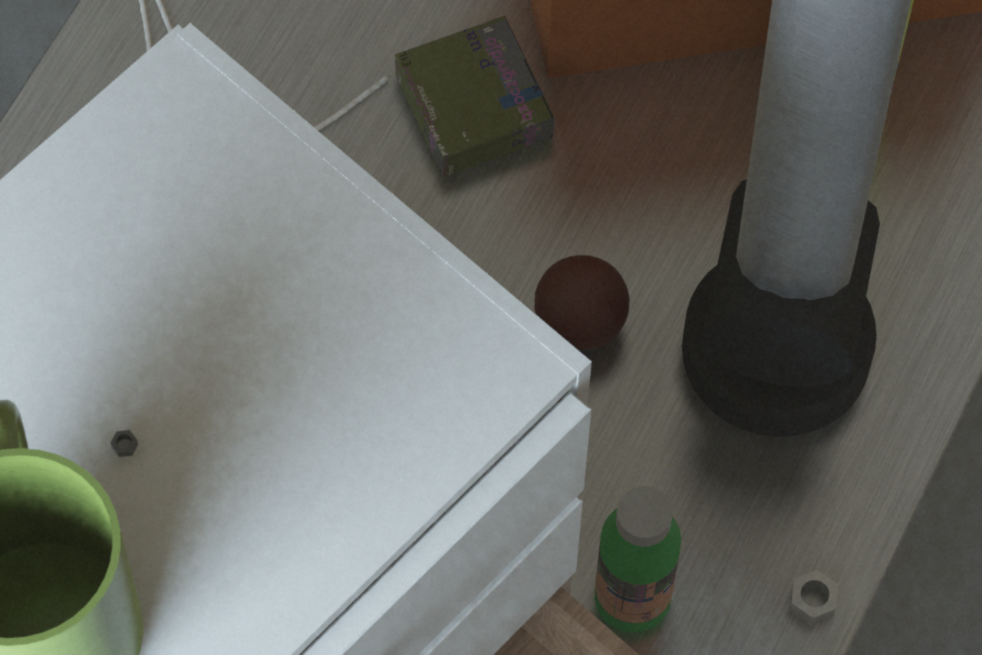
Query: camera to the ball at (583, 301) distance pls
I need it in centimeters. Roughly is fine. Format: JSON
Result: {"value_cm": 185}
Query: Is it the case that the spot at pixel (977, 140) lies farther from the camera than the spot at pixel (265, 603)? Format: JSON
Result: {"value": true}
Query: The nut at (121, 436) vs the box at (474, 96): is the first one nearer the camera? Format: JSON
Result: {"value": true}
Query: which is deeper the spot at pixel (24, 348) or the spot at pixel (703, 345)
Format: JSON
Result: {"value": "spot at pixel (703, 345)"}
Query: Let me check the distance from the spot at pixel (703, 345) to the nut at (121, 436). I need it in centimeters. Roughly is fine. Format: JSON
Result: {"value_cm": 62}
Query: How far from the camera would you say the bottle at (637, 561) is? I need it in centimeters. Roughly is fine. Format: JSON
Result: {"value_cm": 173}
Query: closer one? the spot at pixel (822, 426) / the spot at pixel (247, 218)
Format: JSON
Result: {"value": "spot at pixel (247, 218)"}
Query: Any idea how far the ball at (583, 301) is from the bottle at (637, 561)? I need it in centimeters. Roughly is fine. Format: JSON
Result: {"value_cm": 19}
